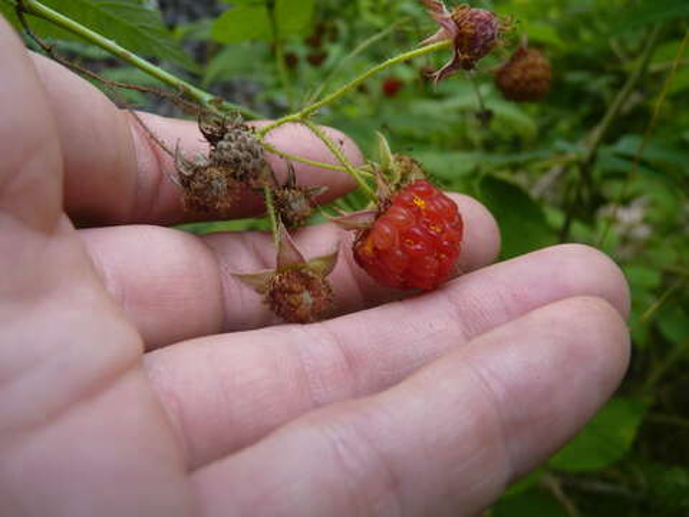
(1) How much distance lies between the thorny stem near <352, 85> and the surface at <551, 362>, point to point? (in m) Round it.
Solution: 0.04 metres
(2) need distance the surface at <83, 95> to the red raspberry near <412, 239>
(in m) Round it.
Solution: 0.05 metres
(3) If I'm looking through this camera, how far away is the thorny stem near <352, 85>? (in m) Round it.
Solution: 0.12 metres
